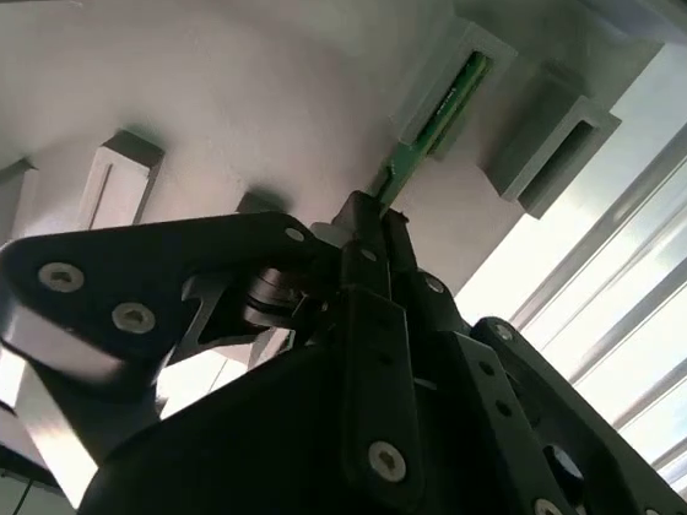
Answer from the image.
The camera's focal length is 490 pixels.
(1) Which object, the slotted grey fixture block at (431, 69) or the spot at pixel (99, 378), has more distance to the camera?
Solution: The slotted grey fixture block at (431, 69)
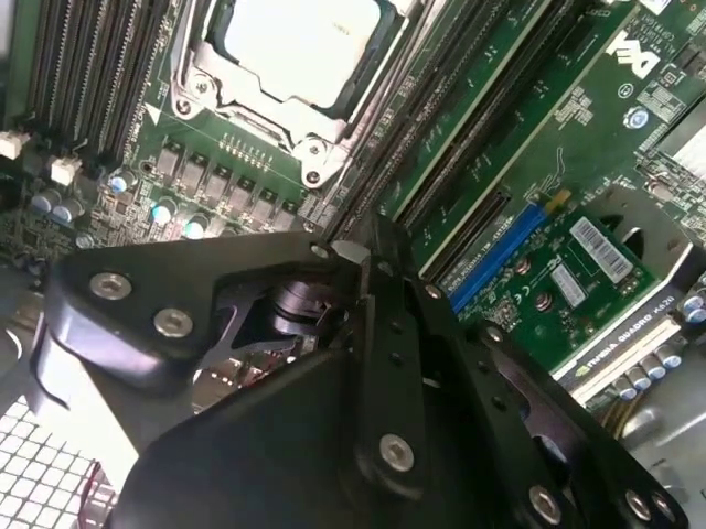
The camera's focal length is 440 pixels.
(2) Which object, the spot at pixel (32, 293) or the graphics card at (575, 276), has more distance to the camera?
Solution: The spot at pixel (32, 293)
